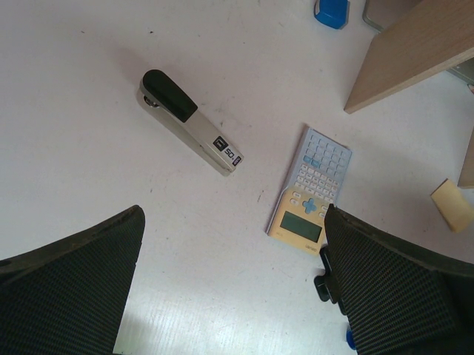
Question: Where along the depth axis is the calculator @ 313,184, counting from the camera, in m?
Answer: I'd say 0.396 meters.

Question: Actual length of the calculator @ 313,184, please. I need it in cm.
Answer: I'd put the calculator @ 313,184 at 15.8 centimeters.

